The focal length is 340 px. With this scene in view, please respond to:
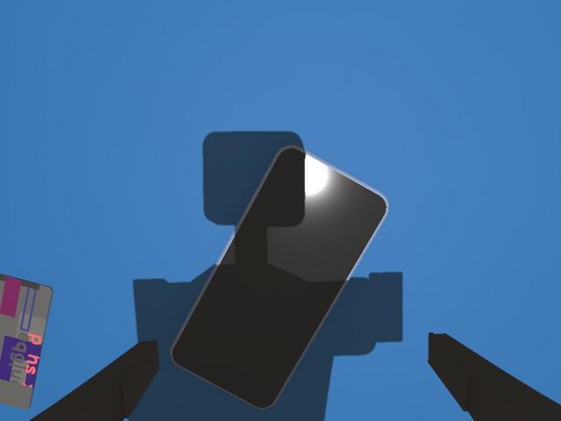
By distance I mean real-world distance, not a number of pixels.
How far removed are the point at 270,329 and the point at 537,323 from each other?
166mm

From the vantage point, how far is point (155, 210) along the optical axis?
20.7cm

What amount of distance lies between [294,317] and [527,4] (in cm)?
22.4

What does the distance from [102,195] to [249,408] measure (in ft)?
0.542

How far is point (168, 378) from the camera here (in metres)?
0.218

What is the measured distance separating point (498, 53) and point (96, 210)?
256mm

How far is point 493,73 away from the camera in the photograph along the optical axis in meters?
0.195

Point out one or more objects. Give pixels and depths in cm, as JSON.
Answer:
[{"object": "phone", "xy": [279, 276], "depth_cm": 20.1}, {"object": "card", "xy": [21, 337], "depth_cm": 21.6}]

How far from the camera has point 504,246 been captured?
20.5 cm

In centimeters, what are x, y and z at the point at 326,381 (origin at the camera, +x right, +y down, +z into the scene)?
(3.0, 11.0, 21.6)

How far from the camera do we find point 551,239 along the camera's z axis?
8.01 inches

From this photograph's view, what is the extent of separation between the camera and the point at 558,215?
0.663 ft

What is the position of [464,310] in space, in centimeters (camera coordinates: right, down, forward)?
(11.4, 6.2, 20.9)

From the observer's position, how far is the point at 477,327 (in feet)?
0.688

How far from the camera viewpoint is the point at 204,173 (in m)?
0.204
